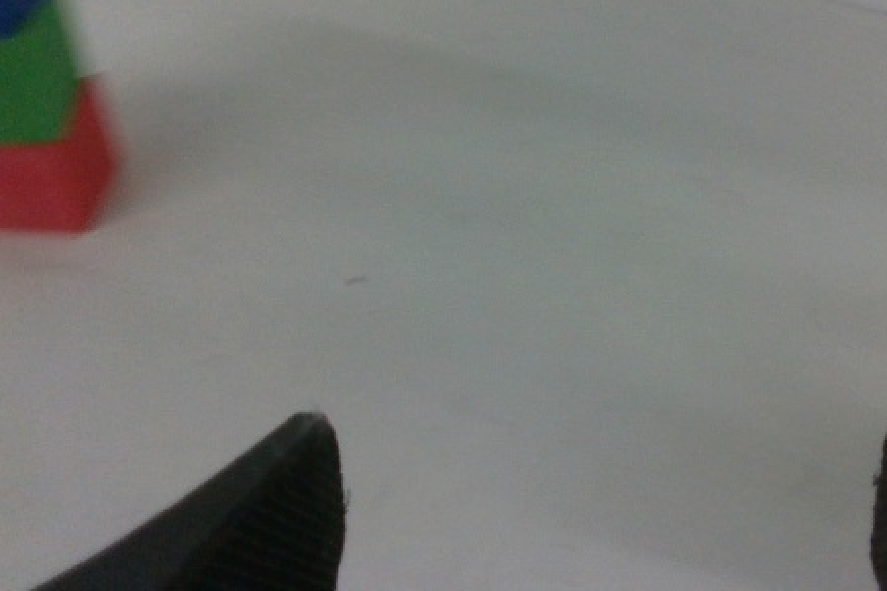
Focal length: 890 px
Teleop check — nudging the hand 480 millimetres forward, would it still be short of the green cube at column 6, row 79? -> no
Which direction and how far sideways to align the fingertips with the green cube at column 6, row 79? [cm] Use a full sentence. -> Compared with the fingertips, the green cube at column 6, row 79 sits off to the side by 22.0 centimetres to the left.
